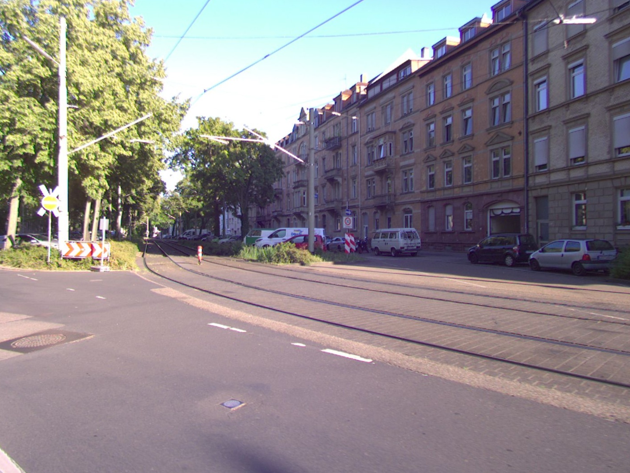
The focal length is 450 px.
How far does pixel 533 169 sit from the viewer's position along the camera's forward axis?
28.9m

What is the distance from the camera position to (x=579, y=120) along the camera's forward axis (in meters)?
25.3

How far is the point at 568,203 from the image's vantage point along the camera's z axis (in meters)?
26.3

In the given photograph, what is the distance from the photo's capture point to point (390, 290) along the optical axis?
12.8 meters

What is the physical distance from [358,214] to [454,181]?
53.6 ft

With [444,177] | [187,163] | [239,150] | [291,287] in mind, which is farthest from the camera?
[187,163]

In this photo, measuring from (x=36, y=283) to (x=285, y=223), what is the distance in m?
63.0

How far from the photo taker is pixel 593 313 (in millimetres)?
9251

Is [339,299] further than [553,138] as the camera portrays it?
No

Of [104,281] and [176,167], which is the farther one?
[176,167]

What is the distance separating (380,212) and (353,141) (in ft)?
34.6

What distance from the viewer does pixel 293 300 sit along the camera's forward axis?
34.8ft

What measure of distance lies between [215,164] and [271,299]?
36.7 metres

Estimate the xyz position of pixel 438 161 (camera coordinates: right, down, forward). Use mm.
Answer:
(10246, -6079, 37797)

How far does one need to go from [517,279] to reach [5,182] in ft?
79.0

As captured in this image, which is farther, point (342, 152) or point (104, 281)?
point (342, 152)

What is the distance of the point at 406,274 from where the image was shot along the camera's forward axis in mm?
18724

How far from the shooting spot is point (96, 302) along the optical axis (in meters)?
9.72

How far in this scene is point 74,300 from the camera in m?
10.0

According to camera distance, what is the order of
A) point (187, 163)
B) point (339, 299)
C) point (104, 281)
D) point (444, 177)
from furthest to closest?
1. point (187, 163)
2. point (444, 177)
3. point (104, 281)
4. point (339, 299)

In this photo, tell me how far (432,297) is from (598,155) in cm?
1840

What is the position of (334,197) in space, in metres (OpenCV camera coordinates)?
(2.49, -4.86, 57.65)

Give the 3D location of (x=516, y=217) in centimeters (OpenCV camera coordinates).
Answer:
(1347, -124, 3092)
